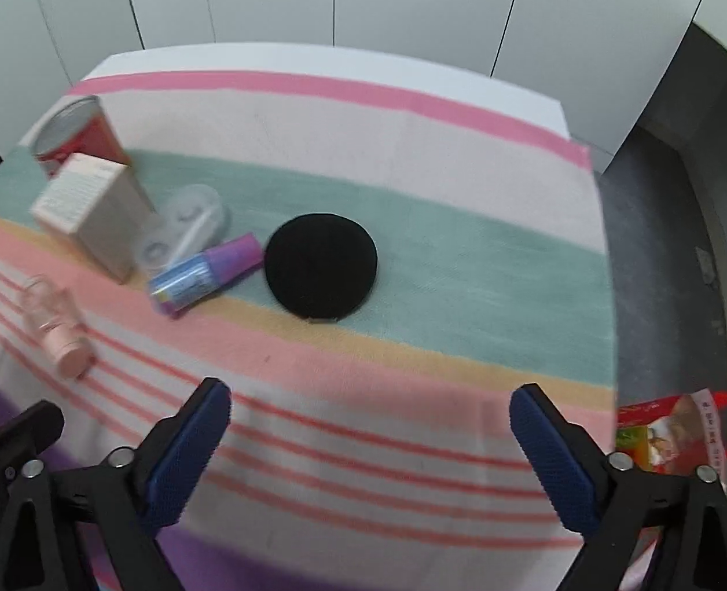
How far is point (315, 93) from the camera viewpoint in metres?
0.239

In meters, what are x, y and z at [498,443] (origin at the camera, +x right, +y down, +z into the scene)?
(0.059, 0.065, 0.138)

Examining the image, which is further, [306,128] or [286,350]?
[306,128]

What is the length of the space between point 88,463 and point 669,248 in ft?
4.234

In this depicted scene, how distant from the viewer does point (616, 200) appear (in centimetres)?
85.4

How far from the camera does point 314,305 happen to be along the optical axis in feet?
0.507

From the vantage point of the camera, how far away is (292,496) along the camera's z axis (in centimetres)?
12.6

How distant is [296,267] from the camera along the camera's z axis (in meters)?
0.160

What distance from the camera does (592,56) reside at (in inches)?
23.90

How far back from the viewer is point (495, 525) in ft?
0.399

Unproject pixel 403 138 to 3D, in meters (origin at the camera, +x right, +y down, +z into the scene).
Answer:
(0.026, -0.103, 0.218)

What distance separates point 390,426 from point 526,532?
81 millimetres

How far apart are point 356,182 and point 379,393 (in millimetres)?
118

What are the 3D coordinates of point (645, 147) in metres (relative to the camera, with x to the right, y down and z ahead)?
(1.149, -0.594, 1.019)

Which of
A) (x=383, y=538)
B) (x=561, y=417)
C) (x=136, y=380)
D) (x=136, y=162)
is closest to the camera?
(x=561, y=417)

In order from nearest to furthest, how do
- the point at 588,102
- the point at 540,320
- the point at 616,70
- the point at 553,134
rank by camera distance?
the point at 540,320, the point at 553,134, the point at 616,70, the point at 588,102

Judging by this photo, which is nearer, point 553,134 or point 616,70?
point 553,134

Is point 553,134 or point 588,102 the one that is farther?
point 588,102

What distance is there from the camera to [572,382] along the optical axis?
15.1 cm

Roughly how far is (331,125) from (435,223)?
0.103 m

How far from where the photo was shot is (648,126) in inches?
42.31

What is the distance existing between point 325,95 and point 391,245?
0.476ft

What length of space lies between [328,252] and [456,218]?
7.7cm
